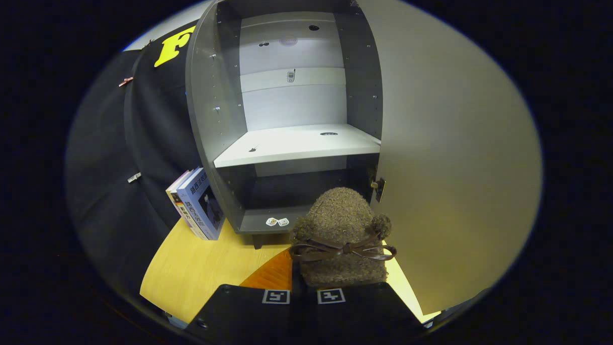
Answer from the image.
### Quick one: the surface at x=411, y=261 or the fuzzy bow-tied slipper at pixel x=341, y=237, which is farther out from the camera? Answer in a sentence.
From the camera's viewpoint, the farther of the fuzzy bow-tied slipper at pixel x=341, y=237 and the surface at x=411, y=261 is the surface at x=411, y=261.

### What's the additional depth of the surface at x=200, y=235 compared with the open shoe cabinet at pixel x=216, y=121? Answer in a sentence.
From the camera, the surface at x=200, y=235 is more distant than the open shoe cabinet at pixel x=216, y=121 by 6.3 inches.

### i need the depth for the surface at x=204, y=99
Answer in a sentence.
The distance between the lens and the surface at x=204, y=99 is 9.1 inches.

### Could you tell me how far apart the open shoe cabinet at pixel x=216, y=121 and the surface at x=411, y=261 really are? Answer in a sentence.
The surface at x=411, y=261 lies at a distance from the open shoe cabinet at pixel x=216, y=121 of about 19.2 inches.

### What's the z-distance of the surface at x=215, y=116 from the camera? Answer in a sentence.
Judging by eye, the surface at x=215, y=116 is 11.1 inches from the camera.

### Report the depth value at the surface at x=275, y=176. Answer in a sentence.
The surface at x=275, y=176 has a depth from the camera of 23.9 inches.

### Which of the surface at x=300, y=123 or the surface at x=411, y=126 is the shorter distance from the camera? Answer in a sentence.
Out of the surface at x=300, y=123 and the surface at x=411, y=126, closest to the camera is the surface at x=411, y=126.

